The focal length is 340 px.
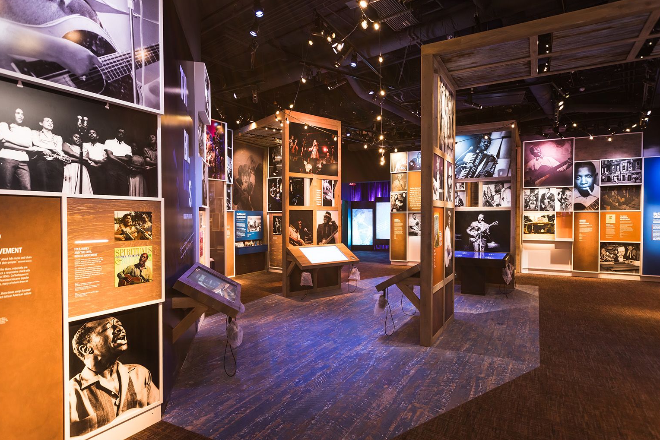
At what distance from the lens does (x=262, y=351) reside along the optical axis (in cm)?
435

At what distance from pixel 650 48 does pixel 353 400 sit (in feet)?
17.7

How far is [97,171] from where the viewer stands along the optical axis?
8.06ft

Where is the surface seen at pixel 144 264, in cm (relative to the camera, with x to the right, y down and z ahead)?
(-143, 35, 271)

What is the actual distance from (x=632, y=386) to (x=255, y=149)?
34.6 feet

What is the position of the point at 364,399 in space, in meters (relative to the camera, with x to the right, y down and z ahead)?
(0.32, 1.66, 3.15)

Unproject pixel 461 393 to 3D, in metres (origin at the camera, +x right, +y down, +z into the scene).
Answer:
(1.27, 1.66, 3.23)

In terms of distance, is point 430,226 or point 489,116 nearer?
point 430,226

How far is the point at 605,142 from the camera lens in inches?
375

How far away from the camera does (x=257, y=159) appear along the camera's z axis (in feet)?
37.7

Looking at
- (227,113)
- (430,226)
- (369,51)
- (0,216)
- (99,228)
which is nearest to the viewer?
(0,216)

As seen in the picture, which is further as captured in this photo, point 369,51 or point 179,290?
point 369,51

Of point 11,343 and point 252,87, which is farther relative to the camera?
point 252,87

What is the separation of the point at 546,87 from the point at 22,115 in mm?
8928

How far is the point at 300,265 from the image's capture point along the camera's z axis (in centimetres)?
664

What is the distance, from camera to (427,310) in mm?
4442

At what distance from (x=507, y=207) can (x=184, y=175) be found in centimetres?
691

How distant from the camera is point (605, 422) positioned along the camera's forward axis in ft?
8.83

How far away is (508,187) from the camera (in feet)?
28.1

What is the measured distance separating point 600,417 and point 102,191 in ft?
14.0

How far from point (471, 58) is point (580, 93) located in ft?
16.4

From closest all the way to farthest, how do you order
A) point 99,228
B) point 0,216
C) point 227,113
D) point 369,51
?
point 0,216, point 99,228, point 369,51, point 227,113

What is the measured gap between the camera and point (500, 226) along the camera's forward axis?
798 cm
